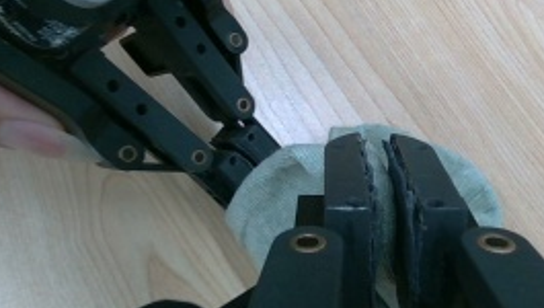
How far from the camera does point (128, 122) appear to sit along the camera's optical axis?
0.140m

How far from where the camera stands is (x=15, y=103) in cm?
12.5

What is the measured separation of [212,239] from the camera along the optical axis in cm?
19.0

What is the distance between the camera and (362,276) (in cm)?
7.7

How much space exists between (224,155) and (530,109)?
153 mm

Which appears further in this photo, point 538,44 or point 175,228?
point 538,44

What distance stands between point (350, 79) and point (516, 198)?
0.316 ft

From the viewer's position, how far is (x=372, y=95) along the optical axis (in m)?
0.215

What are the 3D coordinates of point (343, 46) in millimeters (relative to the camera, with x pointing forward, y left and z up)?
(228, -38, 56)

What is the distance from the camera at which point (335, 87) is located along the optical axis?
21.8 centimetres

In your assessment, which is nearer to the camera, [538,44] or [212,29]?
[212,29]

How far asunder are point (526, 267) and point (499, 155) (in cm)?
15.6

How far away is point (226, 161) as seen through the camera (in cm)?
15.9

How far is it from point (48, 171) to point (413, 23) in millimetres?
191

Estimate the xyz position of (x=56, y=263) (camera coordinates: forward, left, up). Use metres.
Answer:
(0.190, 0.084, -0.043)

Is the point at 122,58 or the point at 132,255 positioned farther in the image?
the point at 122,58

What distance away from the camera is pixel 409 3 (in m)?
0.239

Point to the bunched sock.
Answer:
(481, 196)
